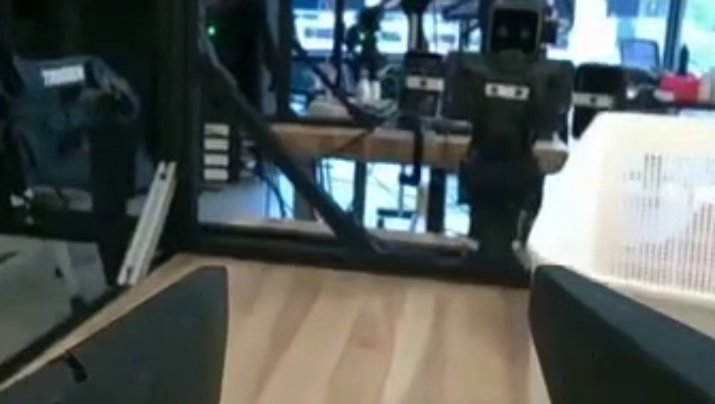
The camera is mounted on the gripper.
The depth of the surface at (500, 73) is 57.3 centimeters.
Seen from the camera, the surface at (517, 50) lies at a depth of 58.5 centimeters.
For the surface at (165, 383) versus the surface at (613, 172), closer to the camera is the surface at (165, 383).
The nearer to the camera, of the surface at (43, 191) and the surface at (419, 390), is the surface at (419, 390).
